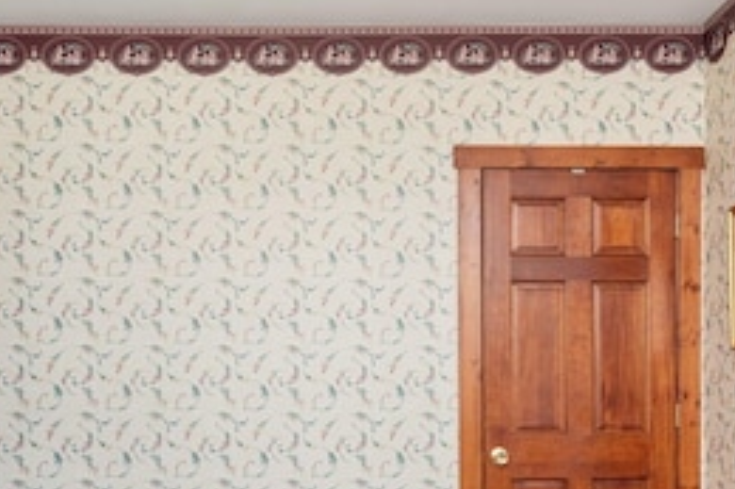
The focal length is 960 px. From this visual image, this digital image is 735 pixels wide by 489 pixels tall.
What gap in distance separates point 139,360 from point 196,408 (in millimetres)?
298

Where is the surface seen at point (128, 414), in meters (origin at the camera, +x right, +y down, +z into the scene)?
(-0.96, 0.69, 3.79)

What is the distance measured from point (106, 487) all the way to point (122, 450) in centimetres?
16

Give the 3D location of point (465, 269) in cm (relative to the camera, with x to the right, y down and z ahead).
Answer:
(39, 11, 389)

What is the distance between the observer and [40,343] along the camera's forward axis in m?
3.81

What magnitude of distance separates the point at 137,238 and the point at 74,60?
761 millimetres

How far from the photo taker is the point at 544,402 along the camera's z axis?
385 cm

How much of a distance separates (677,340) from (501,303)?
737 mm

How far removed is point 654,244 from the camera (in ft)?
13.0

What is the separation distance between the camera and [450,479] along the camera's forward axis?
12.4 feet

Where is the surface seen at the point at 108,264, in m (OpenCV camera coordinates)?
(-1.04, 0.09, 3.87)

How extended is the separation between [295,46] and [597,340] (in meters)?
1.71

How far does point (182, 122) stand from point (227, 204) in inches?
14.9

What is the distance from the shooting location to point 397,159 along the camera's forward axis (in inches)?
156

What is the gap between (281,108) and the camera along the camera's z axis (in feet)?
13.1

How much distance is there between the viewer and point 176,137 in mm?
3947

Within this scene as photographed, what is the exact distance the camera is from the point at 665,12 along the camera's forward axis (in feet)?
12.8

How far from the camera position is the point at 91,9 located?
3784 millimetres
